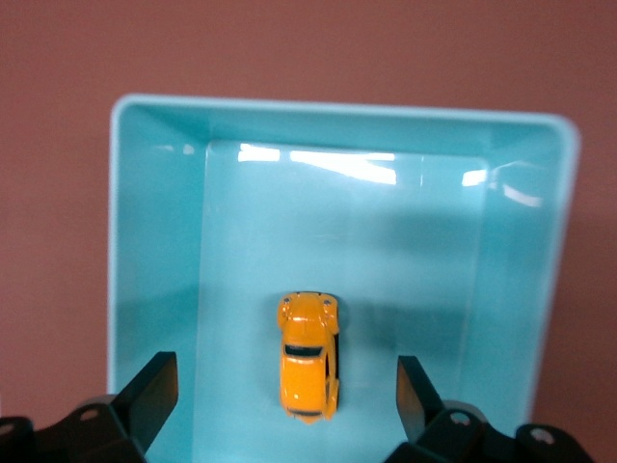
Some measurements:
What's the straight distance from the bin at (154, 241) over to the surface at (554, 196), in m? Digits only. 0.243
The bin at (154, 241) is how far from the camera, in m? Digits only. 0.260
Which of these is closer to the viewer: the surface at (554, 196) or the surface at (241, 81)? surface at (554, 196)
Say how far the surface at (496, 422) is from the surface at (469, 58). (Unit: m) Digits only. 0.245
Range to the surface at (479, 132), in m? Digits only. 0.206
Any idea how far the surface at (241, 81) is from the surface at (305, 279), in m? Digits only. 0.168
